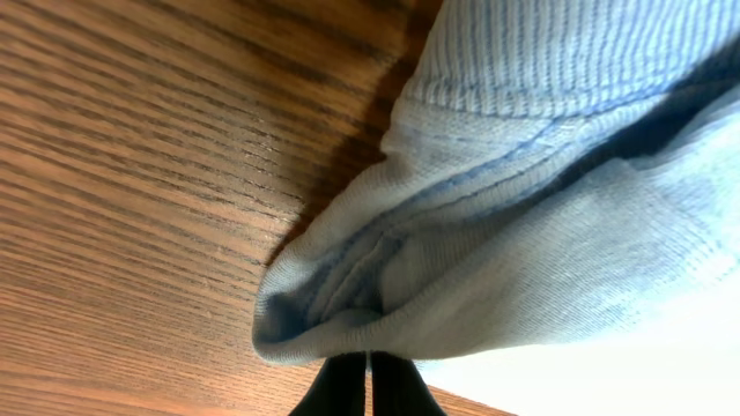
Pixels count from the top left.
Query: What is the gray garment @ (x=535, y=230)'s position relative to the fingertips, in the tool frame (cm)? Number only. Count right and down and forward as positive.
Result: 3.1, -3.8, -1.0
